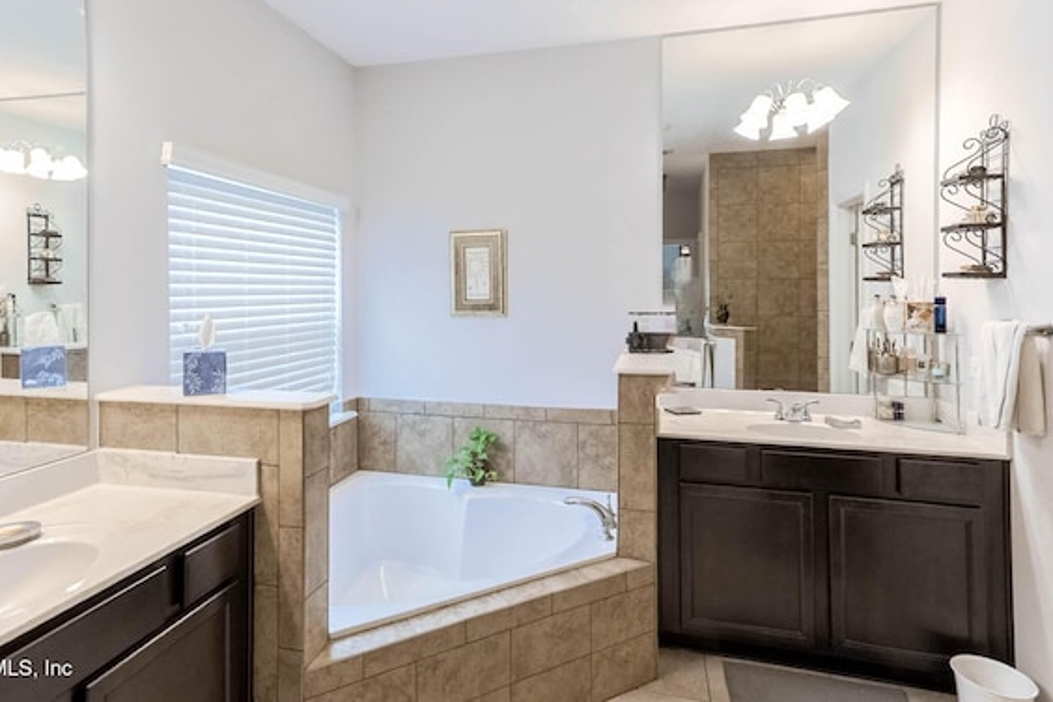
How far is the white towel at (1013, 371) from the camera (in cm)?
201.8
